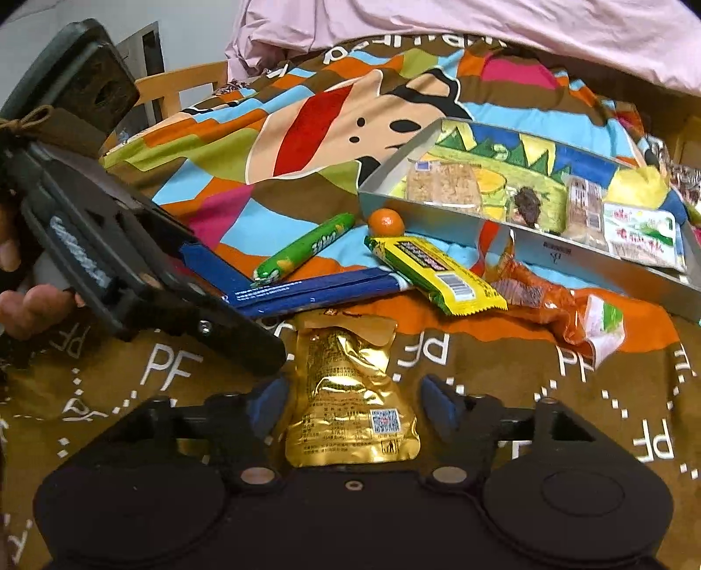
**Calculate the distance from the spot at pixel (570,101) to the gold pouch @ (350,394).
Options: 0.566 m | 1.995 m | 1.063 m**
0.566 m

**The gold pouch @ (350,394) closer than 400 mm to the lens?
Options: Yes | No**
Yes

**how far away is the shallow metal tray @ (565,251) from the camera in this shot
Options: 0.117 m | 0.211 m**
0.211 m

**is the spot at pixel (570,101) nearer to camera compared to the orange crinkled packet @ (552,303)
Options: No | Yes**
No

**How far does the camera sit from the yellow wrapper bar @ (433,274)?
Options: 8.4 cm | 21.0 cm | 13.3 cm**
21.0 cm

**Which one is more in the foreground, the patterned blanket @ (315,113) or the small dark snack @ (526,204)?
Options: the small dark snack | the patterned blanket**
the small dark snack

